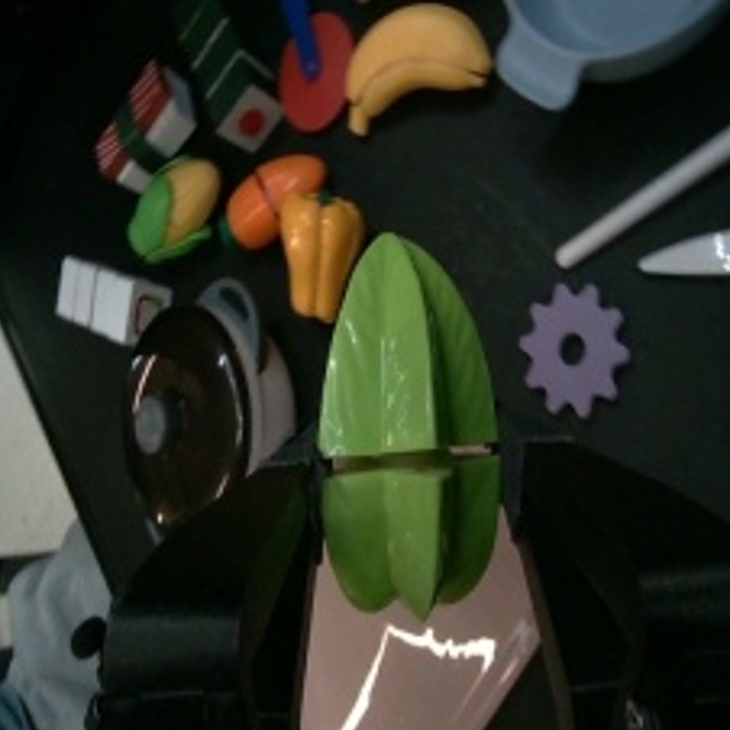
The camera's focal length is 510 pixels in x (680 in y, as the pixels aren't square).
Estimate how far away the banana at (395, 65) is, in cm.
29.8
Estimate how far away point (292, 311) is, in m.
0.35
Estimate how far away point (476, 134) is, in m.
0.30
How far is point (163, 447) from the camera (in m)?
0.30
